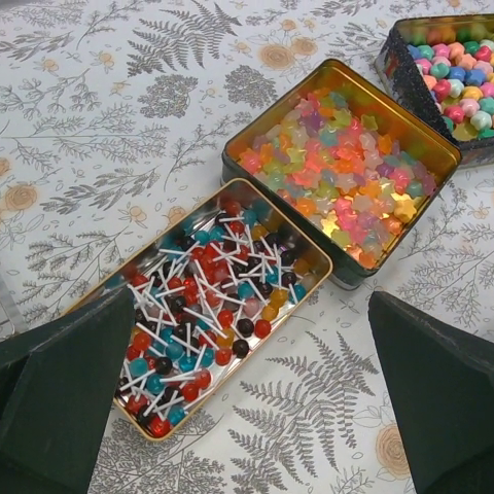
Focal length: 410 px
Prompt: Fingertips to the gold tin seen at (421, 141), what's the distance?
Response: approx. 0.336 meters

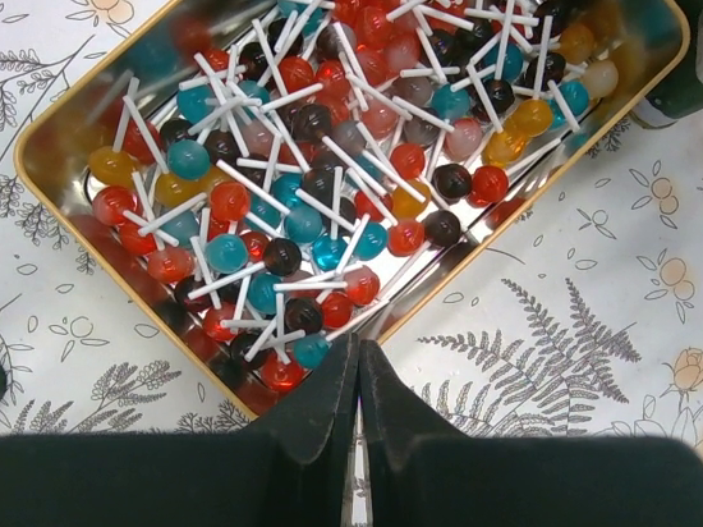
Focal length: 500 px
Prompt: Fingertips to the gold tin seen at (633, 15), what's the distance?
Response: approx. 0.150 meters

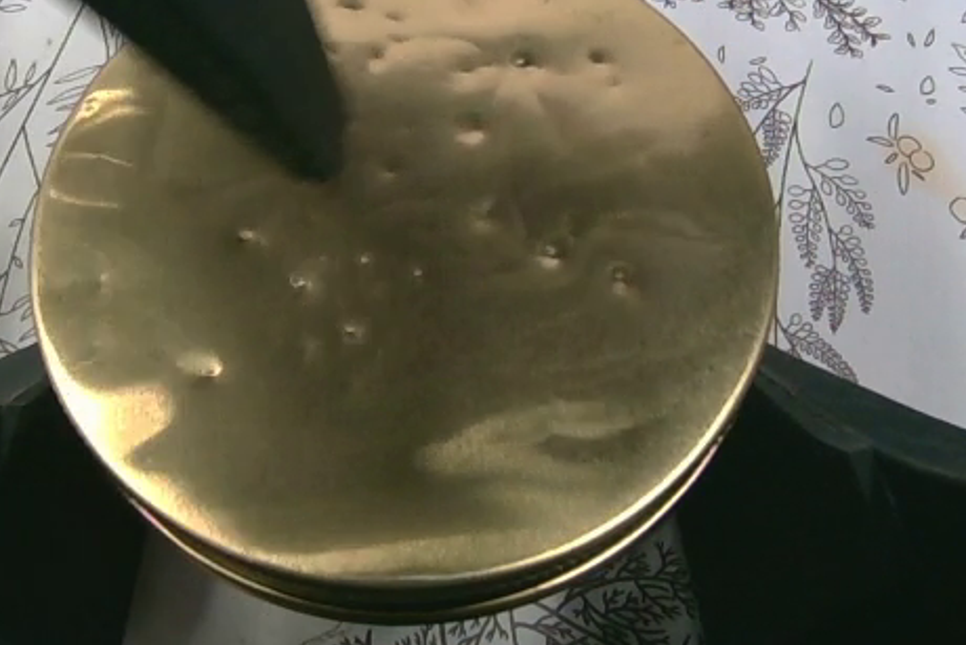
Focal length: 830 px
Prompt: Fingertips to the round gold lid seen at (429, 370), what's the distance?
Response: approx. 0.071 meters

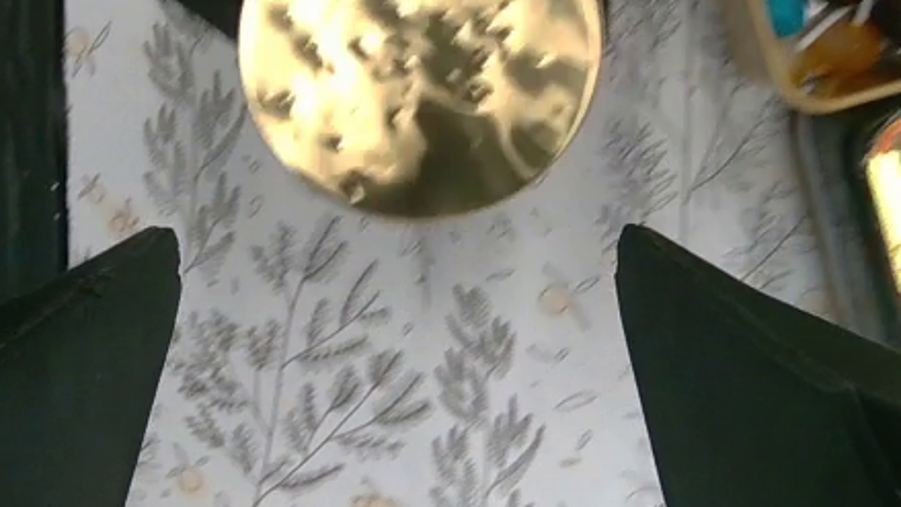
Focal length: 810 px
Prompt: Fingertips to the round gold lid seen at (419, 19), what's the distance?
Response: approx. 0.056 meters

